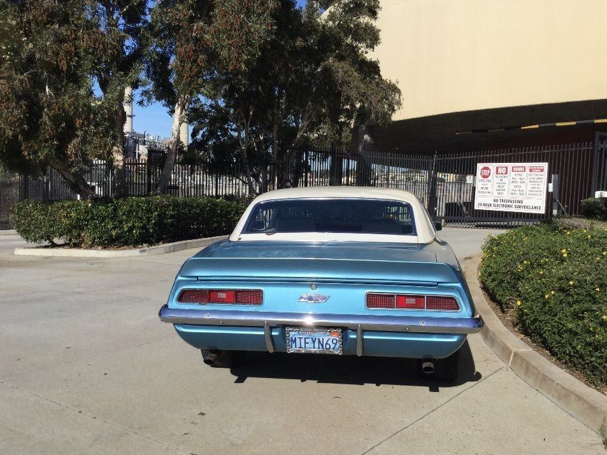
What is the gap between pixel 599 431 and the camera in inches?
141

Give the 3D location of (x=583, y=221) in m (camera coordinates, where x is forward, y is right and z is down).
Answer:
(10.18, 4.90, -0.10)

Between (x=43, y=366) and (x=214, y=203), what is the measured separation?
10.3 m

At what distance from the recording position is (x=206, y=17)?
537 inches

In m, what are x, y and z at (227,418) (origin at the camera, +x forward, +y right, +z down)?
(3.80, -0.50, 1.26)

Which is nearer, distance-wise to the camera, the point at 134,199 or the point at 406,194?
the point at 406,194

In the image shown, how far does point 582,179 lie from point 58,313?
80.6 feet

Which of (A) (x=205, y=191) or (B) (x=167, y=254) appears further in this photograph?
(A) (x=205, y=191)

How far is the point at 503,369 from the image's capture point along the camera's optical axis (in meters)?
4.88

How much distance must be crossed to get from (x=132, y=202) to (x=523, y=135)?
2482cm

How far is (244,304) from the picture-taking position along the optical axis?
3.92 m

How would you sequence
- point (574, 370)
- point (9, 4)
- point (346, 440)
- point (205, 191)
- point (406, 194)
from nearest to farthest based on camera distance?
1. point (346, 440)
2. point (574, 370)
3. point (406, 194)
4. point (9, 4)
5. point (205, 191)

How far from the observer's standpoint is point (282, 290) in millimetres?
3851

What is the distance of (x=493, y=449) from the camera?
134 inches

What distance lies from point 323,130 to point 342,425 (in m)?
19.8

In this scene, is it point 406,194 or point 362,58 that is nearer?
point 406,194

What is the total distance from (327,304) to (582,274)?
81.9 inches

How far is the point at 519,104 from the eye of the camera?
23.4m

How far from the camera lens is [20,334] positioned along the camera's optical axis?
5.76m

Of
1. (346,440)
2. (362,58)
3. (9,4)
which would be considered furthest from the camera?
(362,58)

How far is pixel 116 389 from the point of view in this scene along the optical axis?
14.1ft

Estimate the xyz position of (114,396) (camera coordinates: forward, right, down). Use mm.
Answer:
(4148, -1359, 1212)

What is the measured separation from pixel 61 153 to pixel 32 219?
178 centimetres
